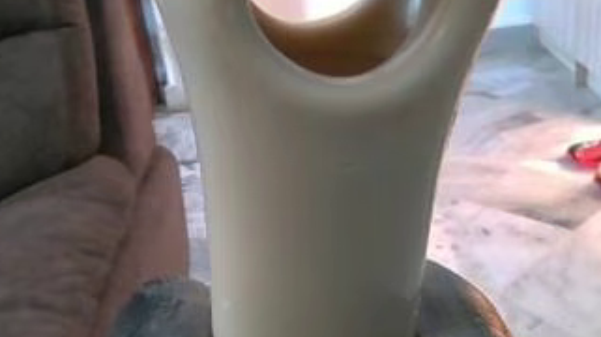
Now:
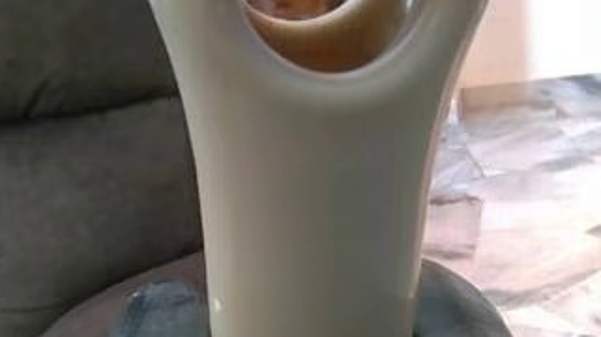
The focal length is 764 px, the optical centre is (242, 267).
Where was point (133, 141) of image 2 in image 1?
[15, 69]
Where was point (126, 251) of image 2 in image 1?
[15, 168]
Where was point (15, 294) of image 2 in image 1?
out of view
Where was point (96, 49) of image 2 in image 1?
out of view
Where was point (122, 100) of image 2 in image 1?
[0, 33]
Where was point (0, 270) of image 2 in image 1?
out of view
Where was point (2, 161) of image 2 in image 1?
out of view
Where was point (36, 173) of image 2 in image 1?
out of view
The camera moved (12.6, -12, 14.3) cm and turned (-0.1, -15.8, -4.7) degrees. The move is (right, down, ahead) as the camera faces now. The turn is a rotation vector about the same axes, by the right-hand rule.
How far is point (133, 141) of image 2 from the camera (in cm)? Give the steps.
In image 1: (15, 69)
Lens distortion: small
Without the rotation = (15, 69) rotated by (0.1, 15.8, 4.7) degrees = (248, 66)
Disparity in x = 248 - 133 = 115 px
Pixels from centre = 248 - 242 = 6 px
Depth = (focal length · move right - pixels from centre · move ahead) / disparity = (764 · 12.6 - 6 · 14.3) / 115 = (9626.4 - 85.8) / 115 = 9540.6 / 115 = 83.0 cm
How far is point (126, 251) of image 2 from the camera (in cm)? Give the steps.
In image 1: (15, 168)
Lens distortion: small
Without the rotation = (15, 168) rotated by (0.1, 15.8, 4.7) degrees = (240, 162)
Disparity in x = 240 - 126 = 114 px
Pixels from centre = 240 - 242 = -2 px
Depth = (focal length · move right - pixels from centre · move ahead) / disparity = (764 · 12.6 - (-2) · 14.3) / 114 = (9626.4 - (-28.6)) / 114 = 9655 / 114 = 84.7 cm
